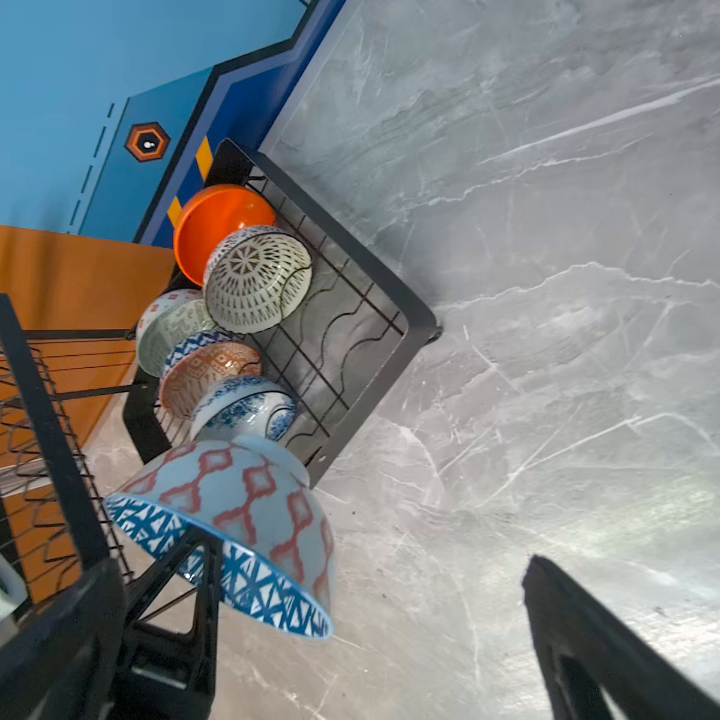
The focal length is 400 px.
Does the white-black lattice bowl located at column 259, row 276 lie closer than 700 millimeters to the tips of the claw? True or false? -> true
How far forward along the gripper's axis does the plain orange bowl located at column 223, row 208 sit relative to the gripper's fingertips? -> The plain orange bowl located at column 223, row 208 is 36.0 centimeters ahead.
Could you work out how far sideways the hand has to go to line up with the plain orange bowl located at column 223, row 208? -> Approximately 9.5 centimeters to the left.
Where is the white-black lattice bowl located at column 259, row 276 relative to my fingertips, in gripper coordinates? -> The TCP reaches the white-black lattice bowl located at column 259, row 276 after a tool-frame translation of 6.6 centimeters to the left, 4.6 centimeters down and 37.2 centimeters forward.
